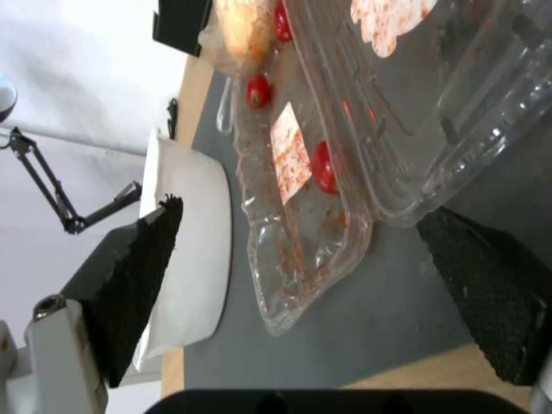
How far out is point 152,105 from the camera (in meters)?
0.826

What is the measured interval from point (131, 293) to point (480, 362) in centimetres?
13.2

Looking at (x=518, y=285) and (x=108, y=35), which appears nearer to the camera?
(x=518, y=285)

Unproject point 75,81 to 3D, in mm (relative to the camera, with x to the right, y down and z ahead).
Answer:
(-526, -243, 721)

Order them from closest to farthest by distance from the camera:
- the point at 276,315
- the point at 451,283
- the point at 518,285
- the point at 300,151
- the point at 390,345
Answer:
1. the point at 518,285
2. the point at 451,283
3. the point at 390,345
4. the point at 276,315
5. the point at 300,151

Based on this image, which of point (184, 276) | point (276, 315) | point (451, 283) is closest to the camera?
point (451, 283)

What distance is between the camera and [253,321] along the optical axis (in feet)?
0.900

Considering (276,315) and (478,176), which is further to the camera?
(276,315)

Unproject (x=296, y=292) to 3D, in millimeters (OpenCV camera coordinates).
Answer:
(12, 41, 176)

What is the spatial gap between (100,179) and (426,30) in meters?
1.024

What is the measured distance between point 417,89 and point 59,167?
3.352ft

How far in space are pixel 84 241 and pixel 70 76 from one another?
49.2cm

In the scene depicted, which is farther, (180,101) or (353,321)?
(180,101)

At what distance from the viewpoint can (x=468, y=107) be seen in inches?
4.72

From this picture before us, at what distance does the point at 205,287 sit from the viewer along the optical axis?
31.3 centimetres

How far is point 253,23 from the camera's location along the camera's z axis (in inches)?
10.57

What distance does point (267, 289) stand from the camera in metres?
0.190

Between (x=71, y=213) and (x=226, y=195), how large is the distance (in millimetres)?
689

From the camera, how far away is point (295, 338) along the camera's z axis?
0.709ft

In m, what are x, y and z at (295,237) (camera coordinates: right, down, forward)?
(0.013, 0.017, 0.201)

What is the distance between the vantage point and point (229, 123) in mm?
360

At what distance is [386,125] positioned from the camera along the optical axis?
0.505 ft

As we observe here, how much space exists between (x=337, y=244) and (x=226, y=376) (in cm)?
21.9
